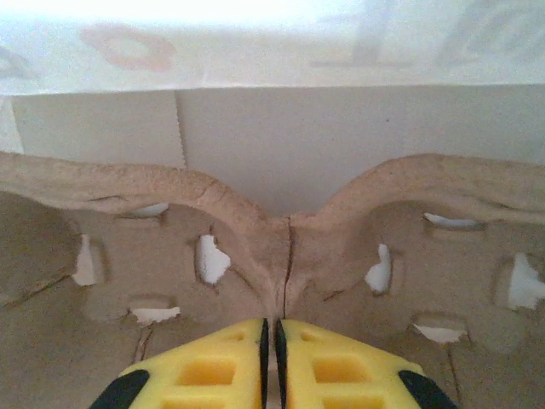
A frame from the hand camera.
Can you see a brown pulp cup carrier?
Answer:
yes
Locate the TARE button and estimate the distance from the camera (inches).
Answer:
I don't see the TARE button anywhere in the frame.
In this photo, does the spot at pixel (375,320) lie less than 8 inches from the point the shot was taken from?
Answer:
yes
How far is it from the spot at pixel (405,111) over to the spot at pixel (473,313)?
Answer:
Approximately 3.3 inches.
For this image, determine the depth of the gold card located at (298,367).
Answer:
No gold card in view, so I can't say.
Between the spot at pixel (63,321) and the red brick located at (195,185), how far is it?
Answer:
The camera can't see the red brick from here.
